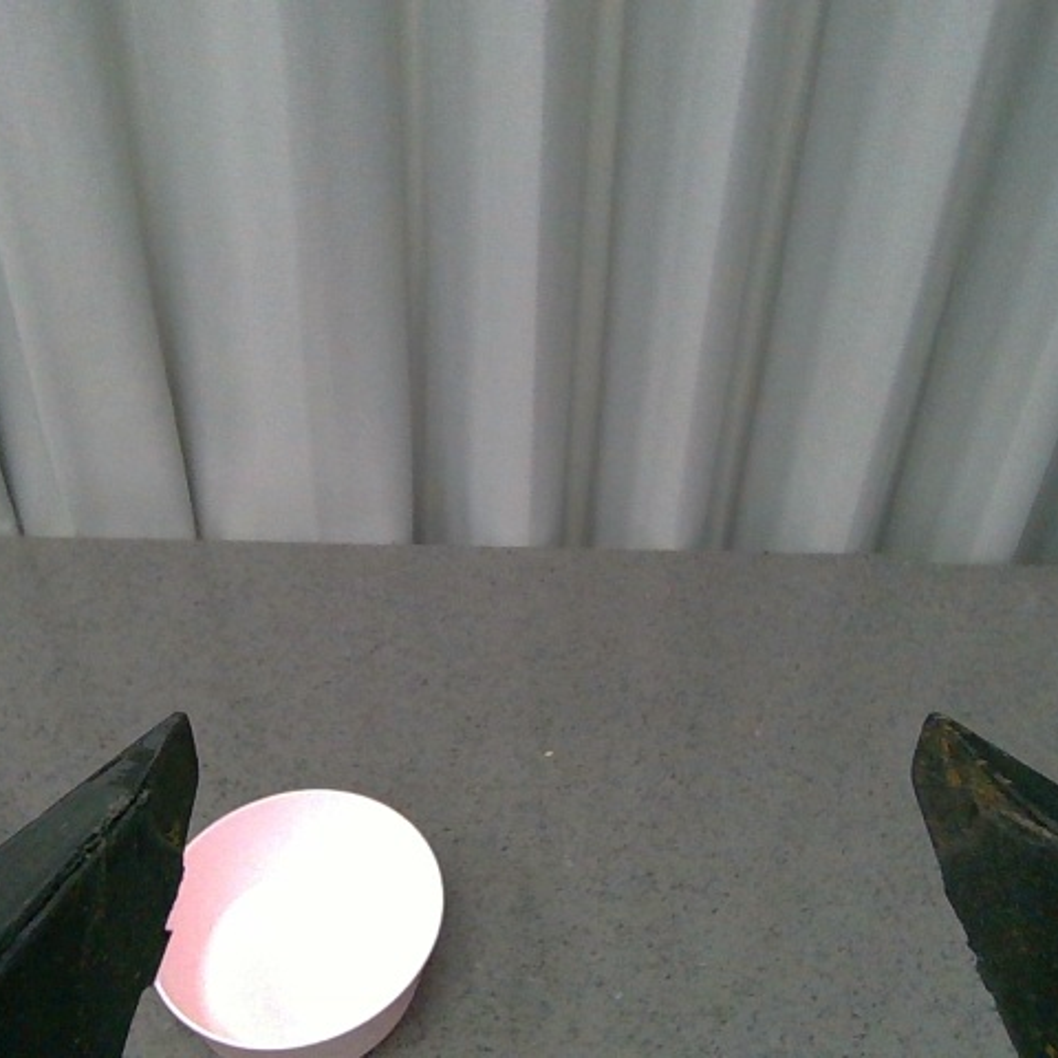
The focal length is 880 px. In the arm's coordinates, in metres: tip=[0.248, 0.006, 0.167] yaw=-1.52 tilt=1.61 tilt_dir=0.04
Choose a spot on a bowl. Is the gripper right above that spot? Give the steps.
Bowl: pixel (311, 902)
Spot straight below the gripper: below the picture
Error right in the picture ~ -0.086 m
Error up in the picture ~ 0.214 m
Picture right, in the arm's axes = (cos(yaw), sin(yaw)) = (cos(-1.52), sin(-1.52)) = (0.051, -0.999)
Picture up, in the arm's axes = (-sin(yaw), cos(yaw)) = (0.999, 0.051)
Move = error right * picture right + error up * picture up = -0.086 * (0.051, -0.999) + 0.214 * (0.999, 0.051) = (0.209, 0.097) m
Goal = tip + move = (0.248, 0.006) + (0.209, 0.097) = (0.457, 0.103) m
Length of the move = sqrt(0.209**2 + 0.097**2) = 0.230 m
Lined up (within 0.02 m)? 0.230 >= 0.02, so no
